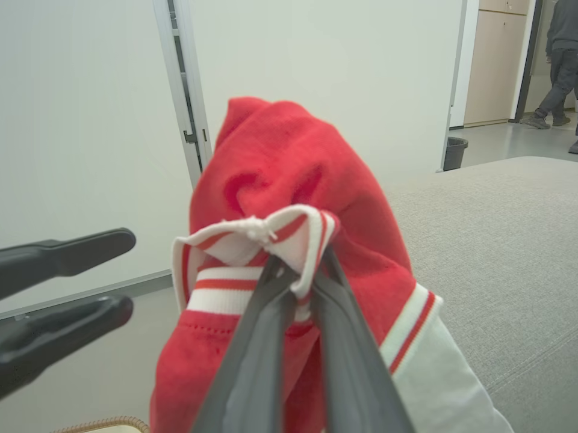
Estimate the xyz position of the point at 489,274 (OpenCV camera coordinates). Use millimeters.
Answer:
(254, 74, 369)

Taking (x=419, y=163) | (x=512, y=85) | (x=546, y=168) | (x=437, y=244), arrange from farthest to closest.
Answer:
(x=512, y=85), (x=419, y=163), (x=546, y=168), (x=437, y=244)

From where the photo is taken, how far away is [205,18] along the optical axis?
760 mm

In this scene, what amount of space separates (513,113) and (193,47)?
158.32 inches

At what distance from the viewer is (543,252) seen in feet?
1.32

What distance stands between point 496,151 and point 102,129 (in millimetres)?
2791

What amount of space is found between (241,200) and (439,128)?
1.30m

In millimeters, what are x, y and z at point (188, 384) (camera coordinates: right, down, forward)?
(-32, 54, 93)

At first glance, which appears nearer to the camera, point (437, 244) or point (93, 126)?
point (437, 244)

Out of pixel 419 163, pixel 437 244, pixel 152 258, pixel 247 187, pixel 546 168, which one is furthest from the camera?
pixel 419 163

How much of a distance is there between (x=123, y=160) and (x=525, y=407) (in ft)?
3.03

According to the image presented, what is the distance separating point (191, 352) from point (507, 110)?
4405 millimetres

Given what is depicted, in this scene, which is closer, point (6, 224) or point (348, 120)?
point (6, 224)

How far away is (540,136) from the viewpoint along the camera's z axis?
2.82 m

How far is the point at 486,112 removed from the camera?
3.28m

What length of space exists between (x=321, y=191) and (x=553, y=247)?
49.4 centimetres

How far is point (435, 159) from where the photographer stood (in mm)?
1238

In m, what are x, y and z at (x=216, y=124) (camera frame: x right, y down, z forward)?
(-0.210, -0.266, 0.855)

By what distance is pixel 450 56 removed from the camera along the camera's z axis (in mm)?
1092

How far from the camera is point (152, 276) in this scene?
944 mm

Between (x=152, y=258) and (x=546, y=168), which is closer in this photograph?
(x=546, y=168)

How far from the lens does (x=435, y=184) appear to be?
65.8 centimetres

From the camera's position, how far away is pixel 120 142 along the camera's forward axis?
0.79m
